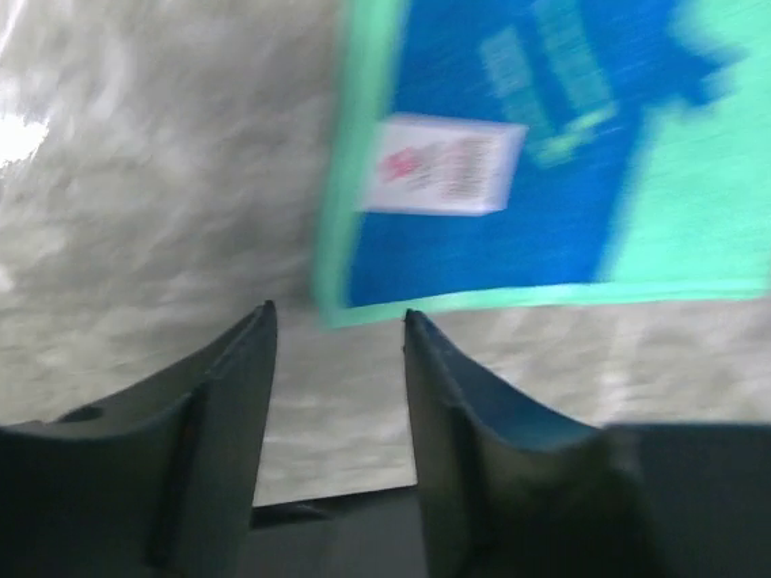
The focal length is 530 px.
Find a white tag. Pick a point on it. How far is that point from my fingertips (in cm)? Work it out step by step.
Where the fingertips would meet: at (339, 319), depth ≈ 14.9 cm
White tag: at (436, 164), depth ≈ 18.1 cm
Ahead = object depth − fingertip depth = 18.1 − 14.9 = 3.2 cm
Right of the fingertips ≈ 3.2 cm
Down from the fingertips ≈ -4.9 cm
Distance = √(ahead² + right² + down²) = √(3.2² + 3.2² + (-4.9)²) = 6.7 cm
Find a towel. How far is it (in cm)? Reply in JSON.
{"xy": [569, 116], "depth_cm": 18.8}
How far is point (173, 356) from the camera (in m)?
0.177
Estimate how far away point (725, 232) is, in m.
0.254
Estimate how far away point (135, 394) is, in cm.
8.5
